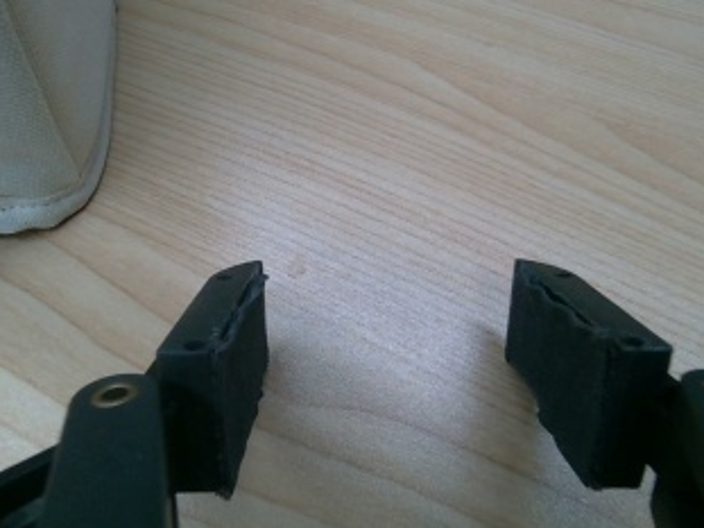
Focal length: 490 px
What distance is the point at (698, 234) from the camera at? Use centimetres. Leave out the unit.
13.0

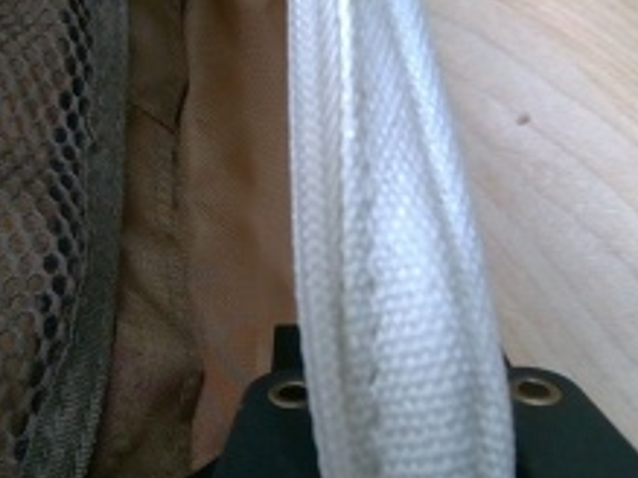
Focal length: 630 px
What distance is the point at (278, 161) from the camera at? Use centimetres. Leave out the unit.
19.8

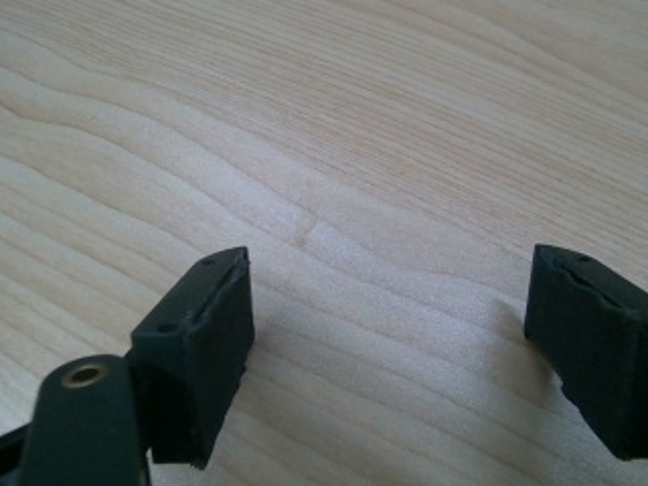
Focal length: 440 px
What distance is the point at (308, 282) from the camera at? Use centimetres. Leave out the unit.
11.7

